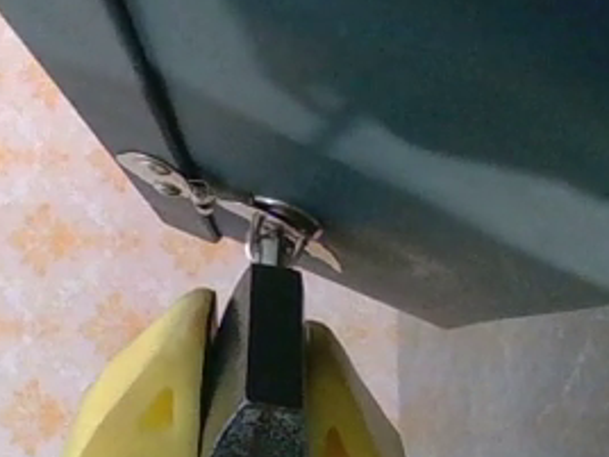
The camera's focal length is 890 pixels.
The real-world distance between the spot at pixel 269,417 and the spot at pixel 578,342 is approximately 17.5 cm.
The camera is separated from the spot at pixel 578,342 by 26.1 cm.
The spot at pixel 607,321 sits 23.9 cm from the camera.
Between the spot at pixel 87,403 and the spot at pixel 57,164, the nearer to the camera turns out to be the spot at pixel 87,403.
